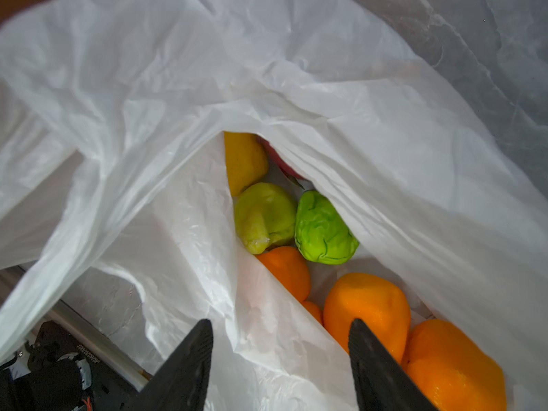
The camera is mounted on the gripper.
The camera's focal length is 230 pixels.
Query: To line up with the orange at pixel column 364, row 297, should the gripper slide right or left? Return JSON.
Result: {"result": "right"}
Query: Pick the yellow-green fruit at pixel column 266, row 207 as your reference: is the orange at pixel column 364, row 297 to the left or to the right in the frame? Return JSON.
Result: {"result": "right"}
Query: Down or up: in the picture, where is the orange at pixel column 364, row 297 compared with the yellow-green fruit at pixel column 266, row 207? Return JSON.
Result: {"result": "down"}
